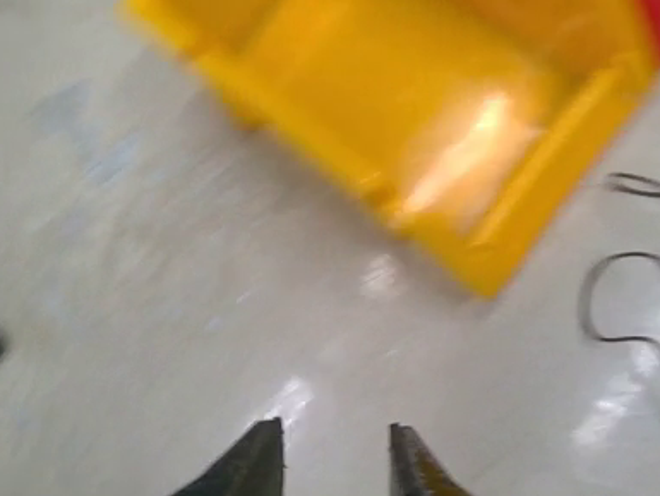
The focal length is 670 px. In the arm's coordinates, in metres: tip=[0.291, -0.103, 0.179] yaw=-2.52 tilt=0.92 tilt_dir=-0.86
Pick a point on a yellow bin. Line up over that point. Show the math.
Yellow bin: at (453, 57)
Going straight down, the gripper lands at: (391, 407)
Error right in the image ≈ 0.030 m
Error up in the image ≈ 0.163 m
Image right, in the arm's axes = (cos(yaw), sin(yaw)) = (cos(-2.52), sin(-2.52)) = (-0.813, -0.582)
Image up, in the arm's axes = (-sin(yaw), cos(yaw)) = (0.582, -0.813)
Move = error right * image right + error up * image up = 0.030 * (-0.813, -0.582) + 0.163 * (0.582, -0.813) = (0.070, -0.150) m
Goal = tip + move = (0.291, -0.103) + (0.070, -0.150) = (0.361, -0.253) m
Distance to move = sqrt(0.070^2 + (-0.150)^2) = 0.166 m
Lined up already (within 0.02 m)? 0.166 >= 0.02, so no
